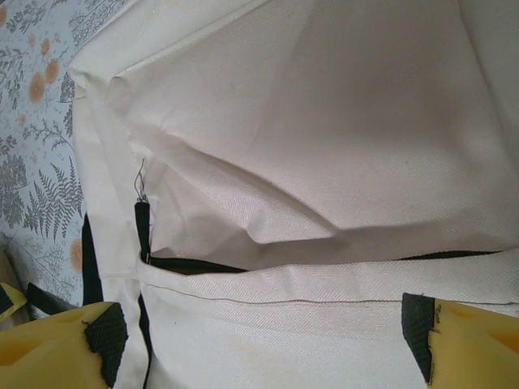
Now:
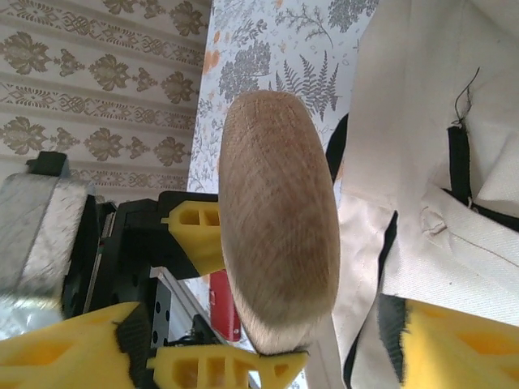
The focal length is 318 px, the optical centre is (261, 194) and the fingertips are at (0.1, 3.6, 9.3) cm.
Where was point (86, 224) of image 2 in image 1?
out of view
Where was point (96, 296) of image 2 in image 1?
out of view
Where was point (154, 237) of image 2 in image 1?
out of view
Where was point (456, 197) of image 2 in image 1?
[141, 256]
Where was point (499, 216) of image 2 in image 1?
[158, 261]
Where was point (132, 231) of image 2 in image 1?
out of view
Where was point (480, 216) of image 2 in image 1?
[149, 265]
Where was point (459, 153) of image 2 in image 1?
[140, 222]
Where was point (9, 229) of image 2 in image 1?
out of view
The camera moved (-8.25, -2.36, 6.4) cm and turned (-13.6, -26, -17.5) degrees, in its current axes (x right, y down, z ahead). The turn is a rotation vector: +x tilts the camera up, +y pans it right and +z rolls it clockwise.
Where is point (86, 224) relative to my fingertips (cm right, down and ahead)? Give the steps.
Same point in image 1: out of view, so can't triangulate
Estimated depth ≈ 12.1 cm
Right of the camera = (x − centre x) × depth / focal length = (86 − 261) × 12.1 / 318 = -6.7 cm
Down from the camera = (y − centre y) × depth / focal length = (224 − 194) × 12.1 / 318 = 1.1 cm
Offset = (right, down, depth) − fingertips = (-6.7, 1.1, 12.1) − (0.1, 3.6, 9.3) = (-6.8, -2.5, 2.8) cm
Would the fingertips close on that exact spot? no
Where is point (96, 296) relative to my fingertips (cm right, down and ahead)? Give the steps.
Same point in image 1: out of view, so can't triangulate
Estimated depth ≈ 13.4 cm
Right of the camera ≈ -7.1 cm
Down from the camera ≈ 4.4 cm
Offset = (right, down, depth) − fingertips = (-7.1, 4.4, 13.4) − (0.1, 3.6, 9.3) = (-7.2, 0.8, 4.1) cm
Would the fingertips close on that exact spot? no
